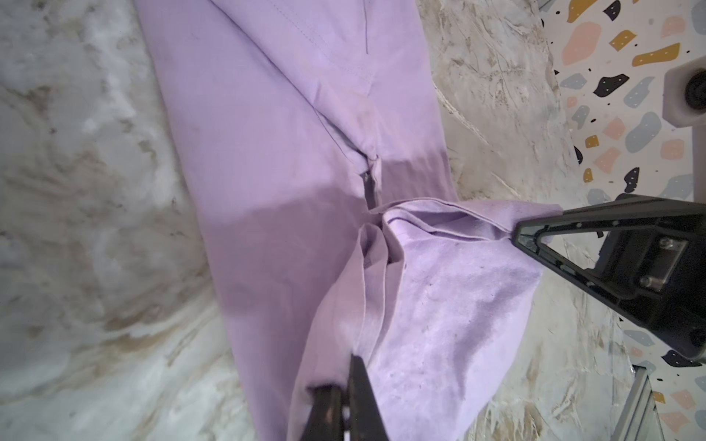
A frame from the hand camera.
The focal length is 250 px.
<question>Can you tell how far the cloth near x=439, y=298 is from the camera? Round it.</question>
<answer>Roughly 18 centimetres from the viewpoint.</answer>
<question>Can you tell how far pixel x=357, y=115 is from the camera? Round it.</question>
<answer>Roughly 19 centimetres from the viewpoint.</answer>
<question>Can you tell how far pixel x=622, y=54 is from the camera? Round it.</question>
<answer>Roughly 44 centimetres from the viewpoint.</answer>
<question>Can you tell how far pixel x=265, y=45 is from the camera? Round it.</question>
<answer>Roughly 16 centimetres from the viewpoint.</answer>
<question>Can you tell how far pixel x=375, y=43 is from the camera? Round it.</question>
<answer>Roughly 21 centimetres from the viewpoint.</answer>
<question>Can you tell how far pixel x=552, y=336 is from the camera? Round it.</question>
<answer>Roughly 33 centimetres from the viewpoint.</answer>
